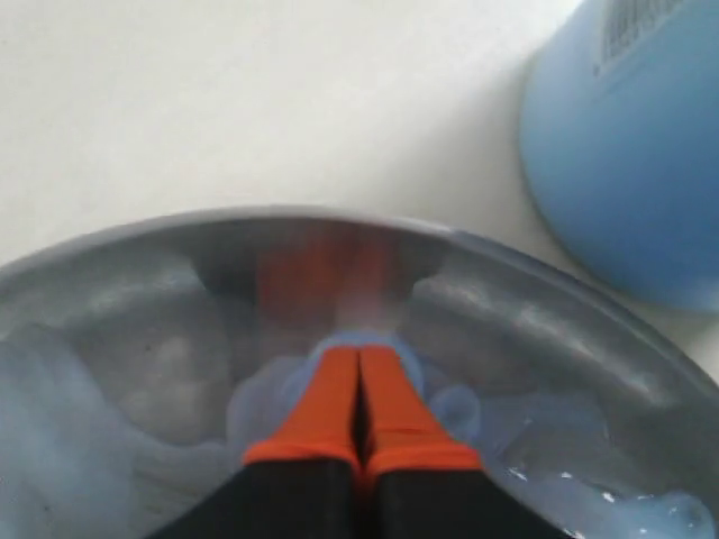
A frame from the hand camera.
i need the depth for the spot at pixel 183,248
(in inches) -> Estimated at 4.9 in.
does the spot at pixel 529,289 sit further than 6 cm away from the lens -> yes
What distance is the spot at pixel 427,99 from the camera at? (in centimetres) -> That's 14.8 cm.
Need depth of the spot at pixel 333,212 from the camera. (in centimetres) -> 13.1 cm from the camera.
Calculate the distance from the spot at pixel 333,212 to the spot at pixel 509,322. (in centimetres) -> Around 5.0 cm, point to point.
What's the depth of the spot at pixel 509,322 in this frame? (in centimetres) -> Looks like 13.3 cm.
